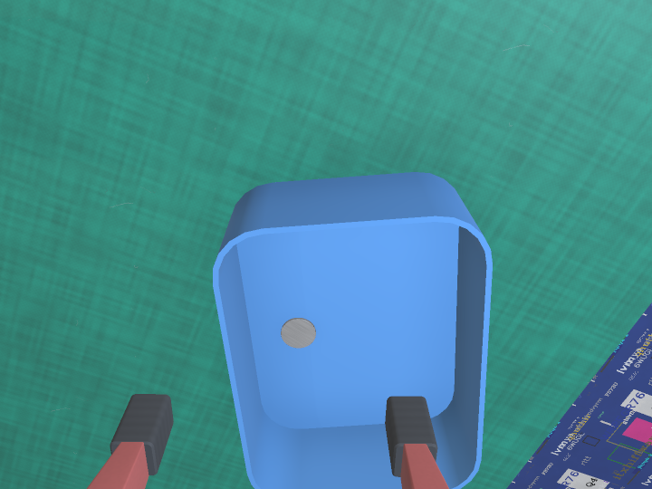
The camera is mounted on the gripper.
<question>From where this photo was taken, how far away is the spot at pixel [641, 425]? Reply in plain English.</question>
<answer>I'd estimate 150.8 cm.</answer>
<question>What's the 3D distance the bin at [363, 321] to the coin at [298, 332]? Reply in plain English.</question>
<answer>Around 4.3 cm.</answer>
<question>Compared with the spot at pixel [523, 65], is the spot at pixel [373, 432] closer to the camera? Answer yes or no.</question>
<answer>no</answer>
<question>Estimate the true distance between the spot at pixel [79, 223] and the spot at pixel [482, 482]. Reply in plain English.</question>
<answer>Best guess: 34.9 cm.</answer>
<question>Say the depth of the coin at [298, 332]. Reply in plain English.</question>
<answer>It's roughly 38.0 cm from the lens.</answer>
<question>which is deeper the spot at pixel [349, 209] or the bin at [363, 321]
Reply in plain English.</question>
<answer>The bin at [363, 321] sits farther back.</answer>
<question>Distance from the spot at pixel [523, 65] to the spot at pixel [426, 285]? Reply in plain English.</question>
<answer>Straight line: 14.2 cm.</answer>
